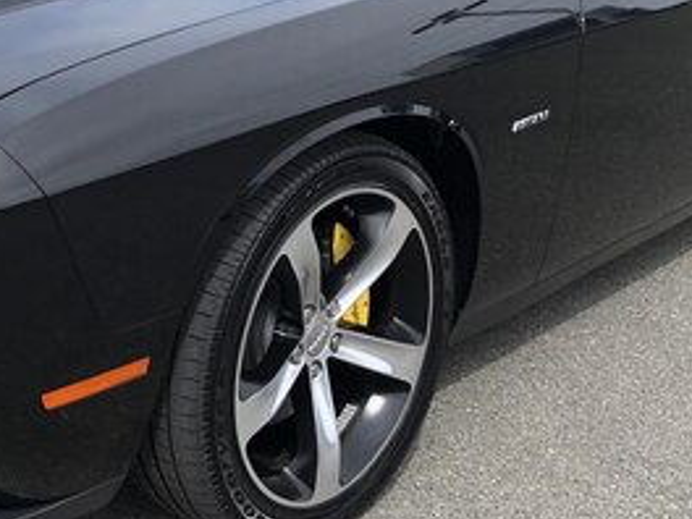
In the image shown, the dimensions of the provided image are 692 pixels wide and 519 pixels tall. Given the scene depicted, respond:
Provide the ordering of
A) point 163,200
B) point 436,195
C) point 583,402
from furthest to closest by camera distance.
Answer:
point 583,402 → point 436,195 → point 163,200

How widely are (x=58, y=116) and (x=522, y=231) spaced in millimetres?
1251

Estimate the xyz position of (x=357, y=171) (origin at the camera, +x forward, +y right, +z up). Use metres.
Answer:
(2.30, 0.02, 0.15)

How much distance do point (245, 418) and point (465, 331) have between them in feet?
2.39

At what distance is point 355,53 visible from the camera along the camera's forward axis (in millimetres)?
2291

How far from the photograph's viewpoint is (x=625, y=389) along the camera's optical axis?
10.5ft

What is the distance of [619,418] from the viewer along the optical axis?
3.06 metres

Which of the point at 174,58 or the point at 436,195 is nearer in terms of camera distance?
the point at 174,58

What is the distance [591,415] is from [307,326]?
96cm

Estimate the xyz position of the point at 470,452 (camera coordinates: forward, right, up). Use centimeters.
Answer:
(285, 25, -39)

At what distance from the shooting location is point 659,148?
127 inches

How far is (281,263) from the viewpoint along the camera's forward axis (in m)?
2.23

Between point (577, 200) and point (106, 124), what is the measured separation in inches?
54.0

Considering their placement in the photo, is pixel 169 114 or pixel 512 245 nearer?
pixel 169 114

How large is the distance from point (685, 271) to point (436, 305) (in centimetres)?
156

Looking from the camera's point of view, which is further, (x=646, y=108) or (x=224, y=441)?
(x=646, y=108)

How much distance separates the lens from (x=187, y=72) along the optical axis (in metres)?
2.03

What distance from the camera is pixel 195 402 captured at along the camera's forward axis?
83.0 inches

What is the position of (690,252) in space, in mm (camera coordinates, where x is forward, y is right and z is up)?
(4067, 1001, 27)

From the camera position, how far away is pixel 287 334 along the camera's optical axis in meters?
2.33

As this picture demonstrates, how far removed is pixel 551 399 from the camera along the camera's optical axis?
10.2 feet

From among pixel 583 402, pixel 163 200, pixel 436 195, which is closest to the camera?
pixel 163 200

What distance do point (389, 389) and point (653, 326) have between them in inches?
47.0
